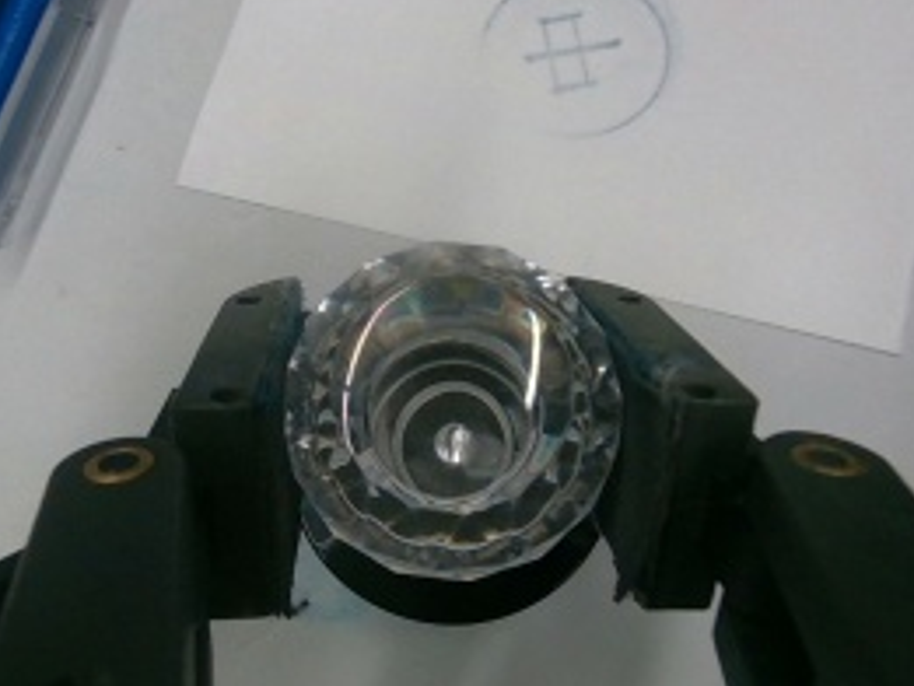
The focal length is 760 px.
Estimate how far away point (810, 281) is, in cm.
14.5
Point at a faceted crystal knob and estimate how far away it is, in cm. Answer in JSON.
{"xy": [449, 421], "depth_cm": 9.6}
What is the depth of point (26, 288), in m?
0.16
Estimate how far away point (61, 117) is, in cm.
16.5
